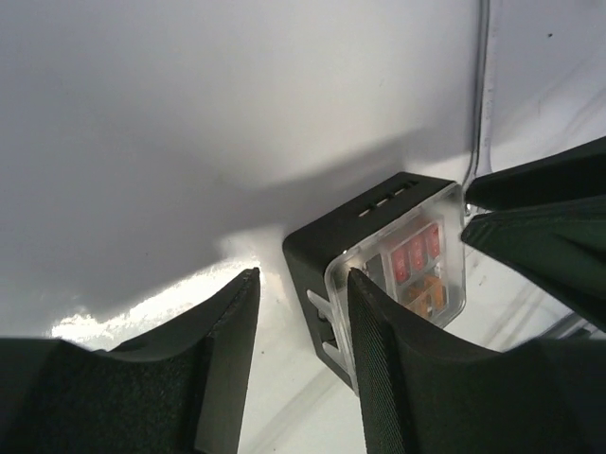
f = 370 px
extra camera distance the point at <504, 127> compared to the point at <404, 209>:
8.2 cm
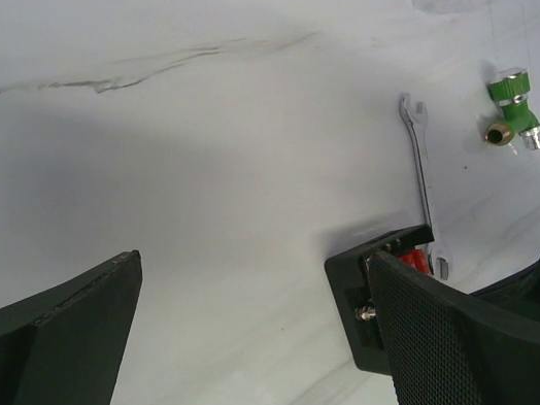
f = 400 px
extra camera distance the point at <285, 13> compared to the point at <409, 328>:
21.1 cm
